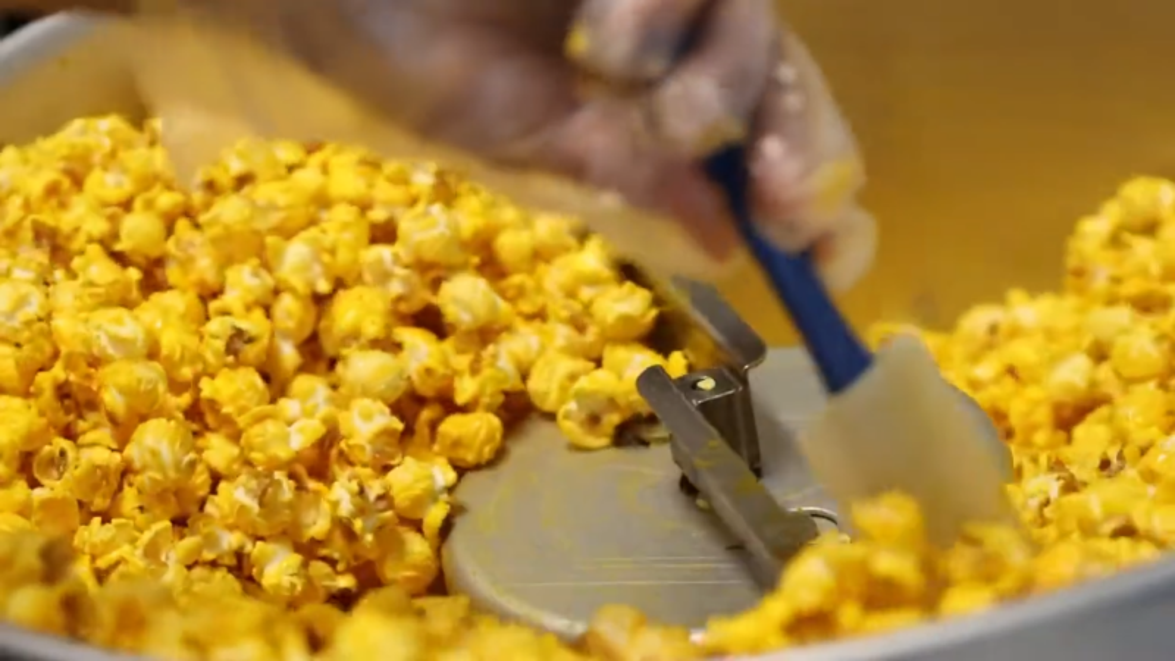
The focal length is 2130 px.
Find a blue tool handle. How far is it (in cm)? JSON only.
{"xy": [793, 281], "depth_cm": 70.5}
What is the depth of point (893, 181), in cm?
95.5
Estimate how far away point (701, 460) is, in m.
0.786
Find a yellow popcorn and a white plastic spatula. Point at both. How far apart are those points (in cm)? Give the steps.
Yellow popcorn: pixel (472, 304), depth ≈ 88.9 cm
White plastic spatula: pixel (880, 400), depth ≈ 69.6 cm
Gap in the image plane ≈ 14.8 cm
Depth gap = 88.9 - 69.6 = 19.3 cm
Straight-line distance = sqrt(gap in the image plane^2 + depth gap^2) = sqrt(14.8^2 + 19.3^2) = 24.3 cm
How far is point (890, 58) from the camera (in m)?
0.956
